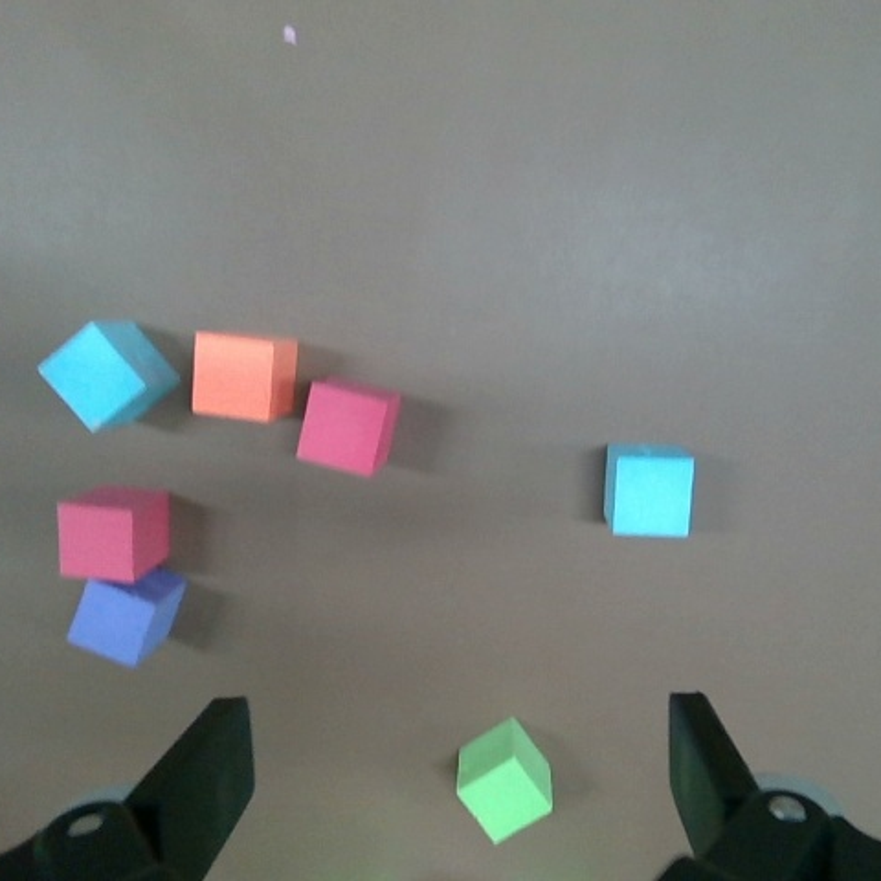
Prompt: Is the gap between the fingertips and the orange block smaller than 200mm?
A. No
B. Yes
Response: A

